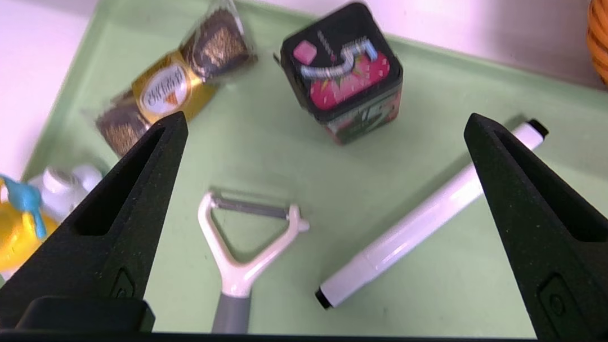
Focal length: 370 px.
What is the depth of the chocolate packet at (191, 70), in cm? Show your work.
Real size: about 11.5 cm
Opposite edges: (111, 148), (242, 23)
Apparent size = sqrt((242 - 111)^2 + (148 - 23)^2) = 181 px
Depth = focal length * real size / apparent size = 370 * 11.5 / 181 = 23.5 cm
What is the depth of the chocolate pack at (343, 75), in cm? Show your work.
Real size: about 4.3 cm
Opposite edges: (298, 101), (390, 50)
Apparent size = sqrt((390 - 298)^2 + (101 - 50)^2) = 105 px
Depth = focal length * real size / apparent size = 370 * 4.3 / 105 = 15.2 cm
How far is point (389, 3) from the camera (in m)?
0.241
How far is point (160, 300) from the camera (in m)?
0.239
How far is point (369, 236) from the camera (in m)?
0.217
